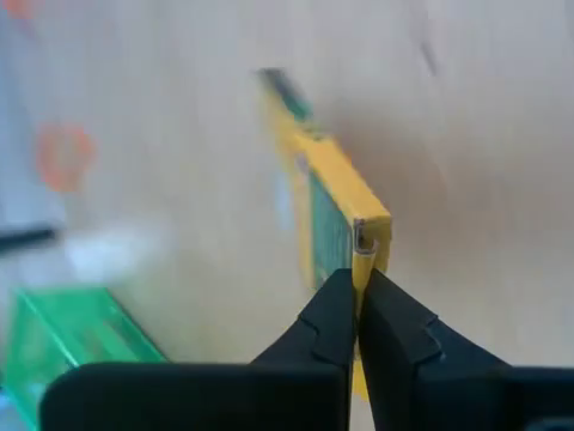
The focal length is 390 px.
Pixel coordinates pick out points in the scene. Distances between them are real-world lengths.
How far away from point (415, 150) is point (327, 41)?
0.07 meters

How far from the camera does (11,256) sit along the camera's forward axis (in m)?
0.41

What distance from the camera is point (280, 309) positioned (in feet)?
0.74

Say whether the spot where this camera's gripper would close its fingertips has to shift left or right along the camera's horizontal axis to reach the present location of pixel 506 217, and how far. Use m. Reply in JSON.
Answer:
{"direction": "right", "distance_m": 0.070}

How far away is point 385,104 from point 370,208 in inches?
3.62

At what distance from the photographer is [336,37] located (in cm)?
17.8

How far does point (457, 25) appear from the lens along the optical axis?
5.86 inches

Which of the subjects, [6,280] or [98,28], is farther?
[6,280]

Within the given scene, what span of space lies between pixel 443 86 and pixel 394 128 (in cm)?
2.6

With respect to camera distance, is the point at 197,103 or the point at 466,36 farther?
the point at 197,103

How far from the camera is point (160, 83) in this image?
24.7 cm

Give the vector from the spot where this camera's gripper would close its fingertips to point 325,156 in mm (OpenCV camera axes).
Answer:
(-6, -39, 13)

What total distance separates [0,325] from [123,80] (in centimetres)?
36.0

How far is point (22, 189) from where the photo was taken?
37.4 cm

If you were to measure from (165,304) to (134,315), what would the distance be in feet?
0.13

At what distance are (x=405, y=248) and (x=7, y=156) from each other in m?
0.38

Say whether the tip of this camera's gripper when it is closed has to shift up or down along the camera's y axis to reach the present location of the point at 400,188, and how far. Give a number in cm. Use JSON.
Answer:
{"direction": "up", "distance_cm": 3.2}

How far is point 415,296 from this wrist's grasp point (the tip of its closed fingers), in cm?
8.3

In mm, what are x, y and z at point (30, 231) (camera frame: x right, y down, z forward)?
(-234, 15, 371)

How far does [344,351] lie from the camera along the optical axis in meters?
0.06

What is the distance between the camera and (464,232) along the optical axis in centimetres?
16.0

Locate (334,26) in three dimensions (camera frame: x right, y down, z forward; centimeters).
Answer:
(2.2, -8.7, 17.8)

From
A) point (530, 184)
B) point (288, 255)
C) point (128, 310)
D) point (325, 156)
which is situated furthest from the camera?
point (128, 310)

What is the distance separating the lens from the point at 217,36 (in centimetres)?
21.7

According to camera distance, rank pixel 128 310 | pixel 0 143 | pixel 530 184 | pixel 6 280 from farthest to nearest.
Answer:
pixel 6 280 > pixel 0 143 > pixel 128 310 > pixel 530 184

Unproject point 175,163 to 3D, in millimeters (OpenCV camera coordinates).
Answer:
(-71, -33, 253)
